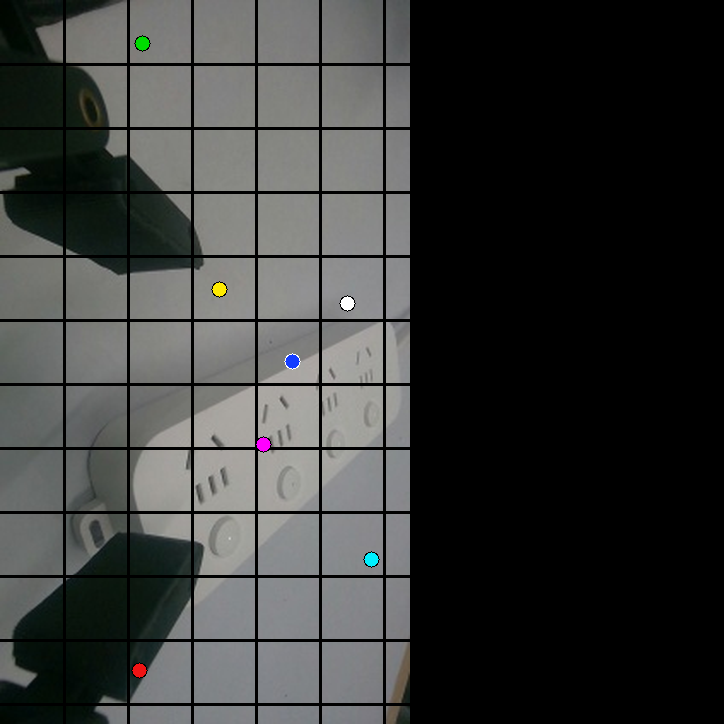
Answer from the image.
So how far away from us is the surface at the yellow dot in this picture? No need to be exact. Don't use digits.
Eighteen centimetres

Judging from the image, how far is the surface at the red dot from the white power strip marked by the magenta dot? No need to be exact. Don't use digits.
Ten centimetres

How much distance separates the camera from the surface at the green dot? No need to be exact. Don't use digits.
Fifteen centimetres

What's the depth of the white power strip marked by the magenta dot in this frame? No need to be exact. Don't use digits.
Fifteen centimetres

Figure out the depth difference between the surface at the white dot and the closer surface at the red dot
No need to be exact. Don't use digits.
Nineteen centimetres

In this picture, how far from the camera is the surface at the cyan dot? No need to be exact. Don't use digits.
Twenty-nine centimetres

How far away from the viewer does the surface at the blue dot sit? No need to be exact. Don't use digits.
Eighteen centimetres

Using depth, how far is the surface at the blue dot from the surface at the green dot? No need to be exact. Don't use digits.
Fifteen centimetres

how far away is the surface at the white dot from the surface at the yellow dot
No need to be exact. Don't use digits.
Twelve centimetres

